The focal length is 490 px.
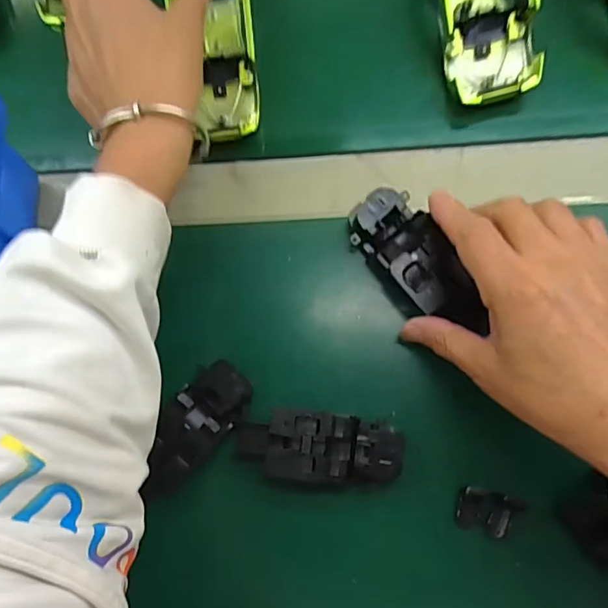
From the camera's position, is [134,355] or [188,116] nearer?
[134,355]

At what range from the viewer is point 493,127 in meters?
0.371

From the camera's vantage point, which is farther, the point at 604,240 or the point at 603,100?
the point at 603,100

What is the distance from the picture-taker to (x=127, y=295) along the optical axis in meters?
0.224

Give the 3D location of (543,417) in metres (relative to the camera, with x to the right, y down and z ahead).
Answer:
(0.113, 0.057, 0.237)

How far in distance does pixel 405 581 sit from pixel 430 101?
338 mm

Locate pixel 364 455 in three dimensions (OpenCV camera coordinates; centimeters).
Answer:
(3.6, 9.4, 28.7)

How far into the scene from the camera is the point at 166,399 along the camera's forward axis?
29.6 centimetres

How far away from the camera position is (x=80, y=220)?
24.0 centimetres

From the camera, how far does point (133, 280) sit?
22.8 cm

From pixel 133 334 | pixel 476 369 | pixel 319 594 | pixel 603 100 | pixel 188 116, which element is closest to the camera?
pixel 133 334

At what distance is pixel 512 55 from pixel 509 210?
14.0 cm

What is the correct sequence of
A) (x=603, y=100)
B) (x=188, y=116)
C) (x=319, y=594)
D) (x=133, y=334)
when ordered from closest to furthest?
(x=133, y=334)
(x=188, y=116)
(x=319, y=594)
(x=603, y=100)

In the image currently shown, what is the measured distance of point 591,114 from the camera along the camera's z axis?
371 mm

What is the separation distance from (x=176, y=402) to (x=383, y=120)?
0.793ft

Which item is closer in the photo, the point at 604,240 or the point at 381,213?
the point at 604,240

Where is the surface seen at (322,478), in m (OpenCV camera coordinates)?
(0.011, 0.106, 0.280)

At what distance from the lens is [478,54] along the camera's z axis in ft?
1.214

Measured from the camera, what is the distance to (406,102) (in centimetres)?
38.2

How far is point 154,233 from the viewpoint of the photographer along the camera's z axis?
263 millimetres

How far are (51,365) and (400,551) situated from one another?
0.921ft

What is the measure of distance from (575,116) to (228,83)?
23.0 cm

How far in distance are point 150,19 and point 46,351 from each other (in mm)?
202
